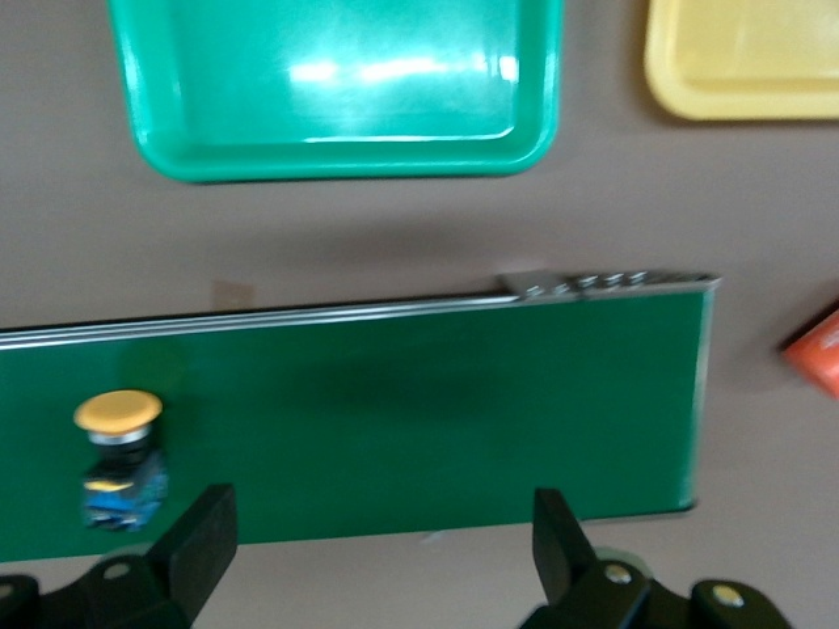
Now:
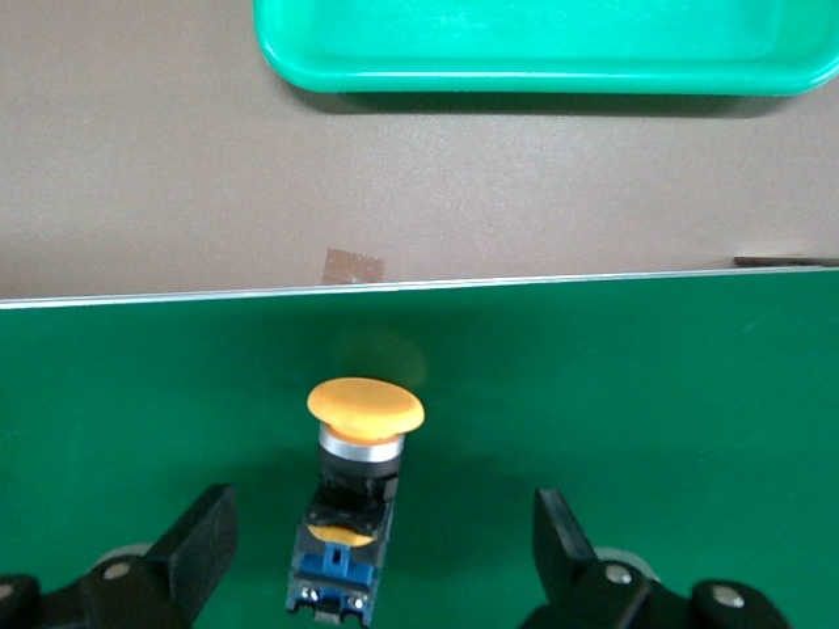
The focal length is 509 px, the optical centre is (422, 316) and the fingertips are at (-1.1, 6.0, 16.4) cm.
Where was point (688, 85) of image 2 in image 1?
[439, 171]
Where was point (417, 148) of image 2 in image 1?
[266, 210]
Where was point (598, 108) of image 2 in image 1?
[387, 178]
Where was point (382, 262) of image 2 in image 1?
[253, 288]
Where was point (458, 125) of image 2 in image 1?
[293, 193]
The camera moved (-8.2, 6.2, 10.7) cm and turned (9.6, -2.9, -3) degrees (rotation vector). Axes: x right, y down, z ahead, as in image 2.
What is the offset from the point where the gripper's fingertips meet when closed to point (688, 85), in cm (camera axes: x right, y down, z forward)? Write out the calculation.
Same point in image 1: (439, 171)
Lens distortion: small
Without the rotation = (439, 171) rotated by (-9.6, 2.9, 3) degrees = (469, 261)
Parallax in x = 469 - 688 = -219 px
Pixels from centre = 469 - 422 = 47 px
Depth = (focal length * move right - pixels from centre * move ahead) / parallax = (509 * (-8.2) - 47 * 10.7) / (-219) = (-4173.8 - 502.9) / (-219) = -4676.7 / (-219) = 21.4 cm
Right of the camera ~ 11.4 cm
Down from the camera ~ -9.8 cm
From the fingertips = (right, down, depth) - fingertips = (11.4, -9.8, 21.4) - (-1.1, 6.0, 16.4) = (12.5, -15.8, 5.0) cm
Between the fingers? no
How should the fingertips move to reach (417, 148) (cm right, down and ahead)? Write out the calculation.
Same point in image 1: (266, 210)
Lens distortion: small
Without the rotation = (266, 210) rotated by (-9.6, 2.9, 3) degrees = (300, 291)
Parallax in y = 291 - 148 = 143 px
Pixels from centre = 291 - 316 = -25 px
Depth = (focal length * move down - pixels from centre * move ahead) / parallax = (509 * 6.2 - (-25) * 10.7) / 143 = (3155.8 - (-267.5)) / 143 = 3423.3 / 143 = 23.9 cm
Right of the camera = (x - centre x) * depth / focal length = (417 - 422) * 23.9 / 509 = -0.2 cm
Down from the camera = (y - centre y) * depth / focal length = (148 - 316) * 23.9 / 509 = -7.9 cm
From the fingertips = (right, down, depth) - fingertips = (-0.2, -7.9, 23.9) - (-1.1, 6.0, 16.4) = (0.9, -13.9, 7.5) cm
Between the fingers? no
